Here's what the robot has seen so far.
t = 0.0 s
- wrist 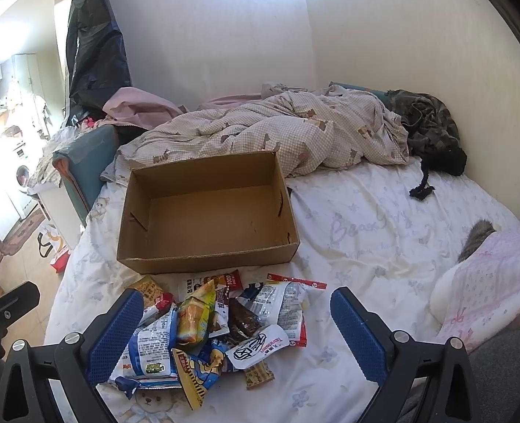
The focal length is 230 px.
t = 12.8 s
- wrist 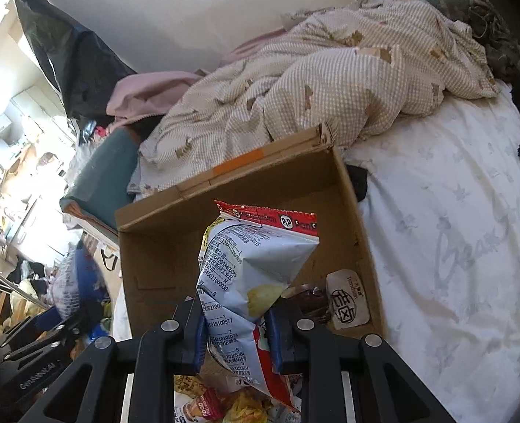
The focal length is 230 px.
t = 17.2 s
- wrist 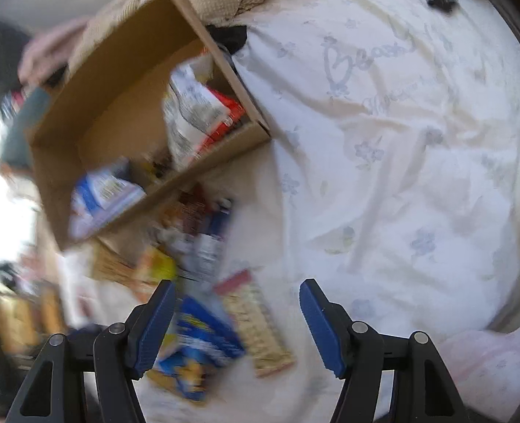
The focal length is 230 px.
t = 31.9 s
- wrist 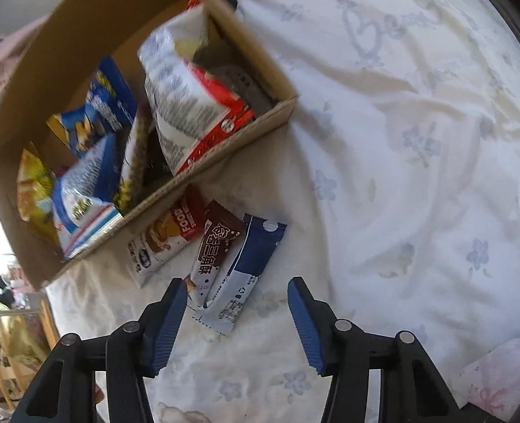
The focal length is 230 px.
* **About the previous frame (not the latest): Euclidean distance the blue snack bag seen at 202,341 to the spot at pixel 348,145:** 21.3 centimeters
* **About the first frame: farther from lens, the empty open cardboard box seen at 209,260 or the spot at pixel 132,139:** the spot at pixel 132,139
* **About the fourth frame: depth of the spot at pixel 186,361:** 16.2 centimeters
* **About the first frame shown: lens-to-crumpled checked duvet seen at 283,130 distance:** 60.7 centimeters
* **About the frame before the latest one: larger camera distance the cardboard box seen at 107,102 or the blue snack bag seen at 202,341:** the cardboard box
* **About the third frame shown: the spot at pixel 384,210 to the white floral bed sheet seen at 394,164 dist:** 3.9 centimeters
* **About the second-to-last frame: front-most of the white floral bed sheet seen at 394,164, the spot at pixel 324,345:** the spot at pixel 324,345
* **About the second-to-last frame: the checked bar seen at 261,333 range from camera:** 16.9 centimeters
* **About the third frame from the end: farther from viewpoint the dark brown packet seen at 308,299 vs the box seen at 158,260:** the box
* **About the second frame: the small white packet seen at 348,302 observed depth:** 23.4 centimeters
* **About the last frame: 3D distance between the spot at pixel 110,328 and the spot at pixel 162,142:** 22.0 centimeters
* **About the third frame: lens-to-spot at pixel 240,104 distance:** 16.4 centimeters
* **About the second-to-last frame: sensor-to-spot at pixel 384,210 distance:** 16.4 centimeters
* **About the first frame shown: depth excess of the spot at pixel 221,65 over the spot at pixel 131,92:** 56.5 centimeters
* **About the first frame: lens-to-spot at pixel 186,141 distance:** 81.1 centimeters
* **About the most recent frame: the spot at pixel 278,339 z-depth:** 14.2 centimeters
